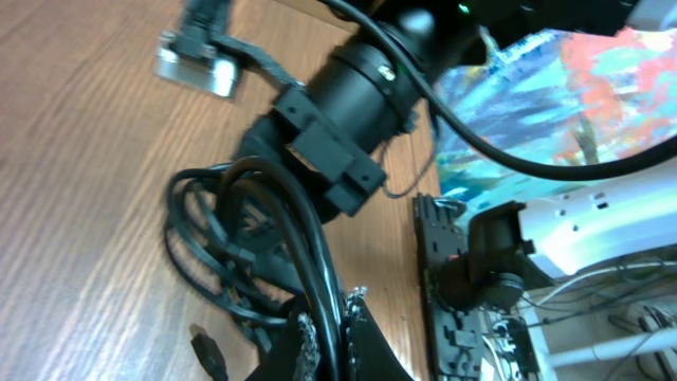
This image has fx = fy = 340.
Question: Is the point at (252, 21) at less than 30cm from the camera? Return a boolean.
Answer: False

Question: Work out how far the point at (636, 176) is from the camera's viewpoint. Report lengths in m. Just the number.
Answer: 0.271

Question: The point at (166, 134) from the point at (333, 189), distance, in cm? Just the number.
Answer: 35.1

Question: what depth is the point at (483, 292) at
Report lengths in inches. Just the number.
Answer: 13.5

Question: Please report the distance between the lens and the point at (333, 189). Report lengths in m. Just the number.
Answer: 0.163

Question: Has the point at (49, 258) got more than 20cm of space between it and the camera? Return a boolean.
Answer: True

